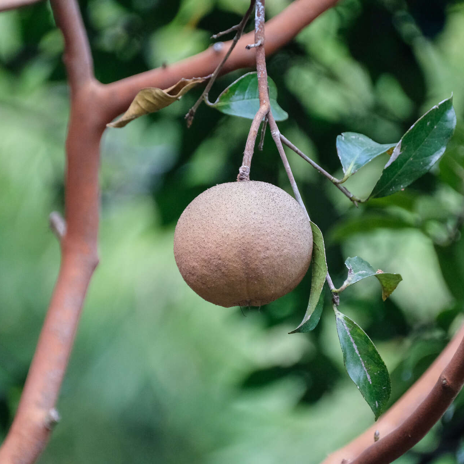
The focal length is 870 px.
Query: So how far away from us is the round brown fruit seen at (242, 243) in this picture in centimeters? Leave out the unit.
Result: 51.4
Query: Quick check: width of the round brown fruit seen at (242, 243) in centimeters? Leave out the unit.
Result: 8.4
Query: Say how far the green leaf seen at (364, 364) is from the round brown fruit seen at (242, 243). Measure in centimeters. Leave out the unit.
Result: 11.3
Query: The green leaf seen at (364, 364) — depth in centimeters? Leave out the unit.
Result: 54.9
